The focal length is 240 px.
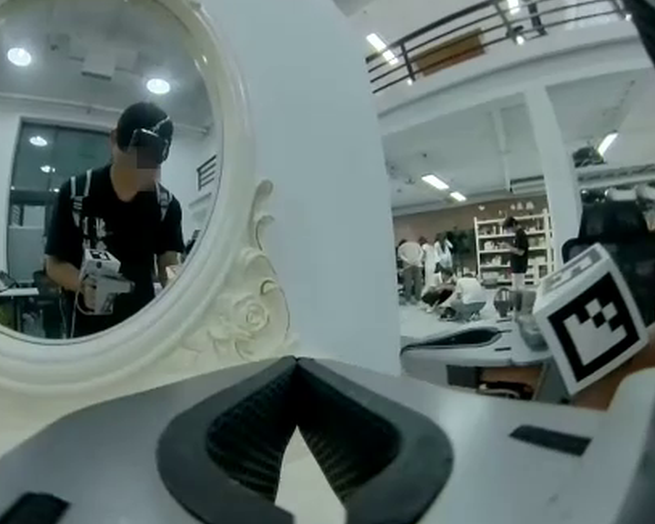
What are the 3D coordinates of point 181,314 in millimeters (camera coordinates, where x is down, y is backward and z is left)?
(70, -272, 184)

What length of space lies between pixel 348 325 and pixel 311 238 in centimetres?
25.2

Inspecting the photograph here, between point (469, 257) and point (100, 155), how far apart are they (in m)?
5.712

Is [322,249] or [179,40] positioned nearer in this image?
[179,40]

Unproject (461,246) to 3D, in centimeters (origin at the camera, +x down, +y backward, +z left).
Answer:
(-29.6, -492.6, -283.1)

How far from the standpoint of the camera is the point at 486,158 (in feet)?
11.750

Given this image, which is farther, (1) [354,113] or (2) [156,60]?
(1) [354,113]

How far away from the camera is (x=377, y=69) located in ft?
8.995

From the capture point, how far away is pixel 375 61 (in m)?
2.742

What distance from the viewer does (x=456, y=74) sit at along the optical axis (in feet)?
6.457

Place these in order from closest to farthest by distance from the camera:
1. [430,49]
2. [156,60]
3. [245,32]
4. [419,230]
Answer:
[156,60] < [245,32] < [430,49] < [419,230]

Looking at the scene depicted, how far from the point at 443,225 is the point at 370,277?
4846 millimetres

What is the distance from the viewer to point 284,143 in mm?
440

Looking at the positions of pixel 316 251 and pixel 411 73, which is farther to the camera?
pixel 411 73

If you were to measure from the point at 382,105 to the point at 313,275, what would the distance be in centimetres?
285.7

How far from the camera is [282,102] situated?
1.440ft

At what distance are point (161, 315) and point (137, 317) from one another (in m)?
0.031

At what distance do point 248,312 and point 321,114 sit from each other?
502 mm

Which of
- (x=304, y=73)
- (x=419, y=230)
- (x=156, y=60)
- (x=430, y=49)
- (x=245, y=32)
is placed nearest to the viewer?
(x=156, y=60)

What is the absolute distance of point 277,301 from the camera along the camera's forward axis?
40.3 centimetres

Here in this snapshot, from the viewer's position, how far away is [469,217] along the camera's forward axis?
4.873 metres

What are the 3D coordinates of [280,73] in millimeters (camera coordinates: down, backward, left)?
(-416, -438, 90)

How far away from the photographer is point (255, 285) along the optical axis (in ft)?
1.229
